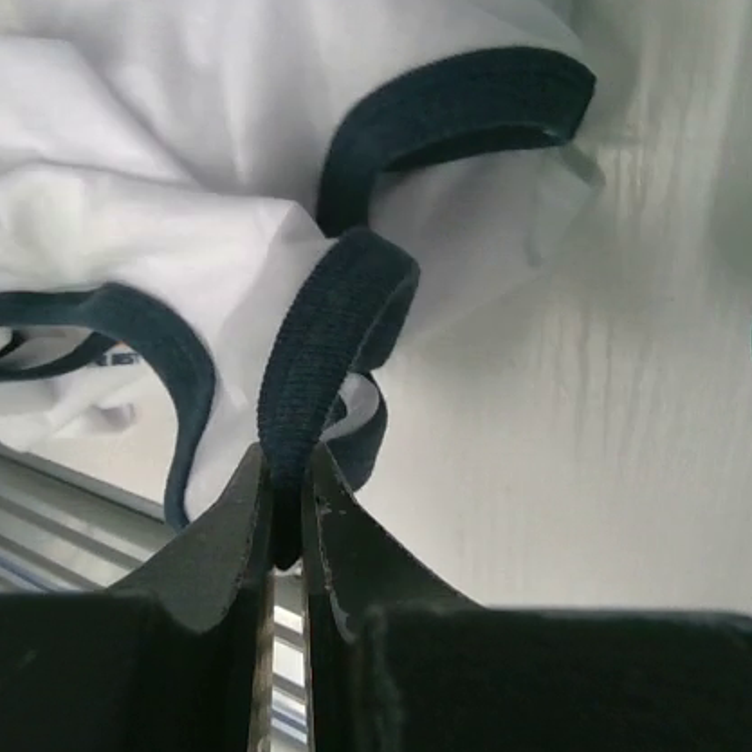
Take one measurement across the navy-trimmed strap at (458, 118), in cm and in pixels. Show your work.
Physical size ~ 6.6 cm
Edges: (323, 173), (584, 68)
Size in the image = sqrt((584 - 323)**2 + (173 - 68)**2) = 281 px
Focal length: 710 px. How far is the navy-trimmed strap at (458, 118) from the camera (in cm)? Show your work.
Distance = focal length * physical size / size in the image = 710 * 6.6 / 281 = 16.7 cm
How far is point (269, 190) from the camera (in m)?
0.188
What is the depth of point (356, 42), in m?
0.168
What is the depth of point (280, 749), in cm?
8.8
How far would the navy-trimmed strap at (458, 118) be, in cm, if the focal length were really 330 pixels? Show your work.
Distance = focal length * physical size / size in the image = 330 * 6.6 / 281 = 7.8 cm
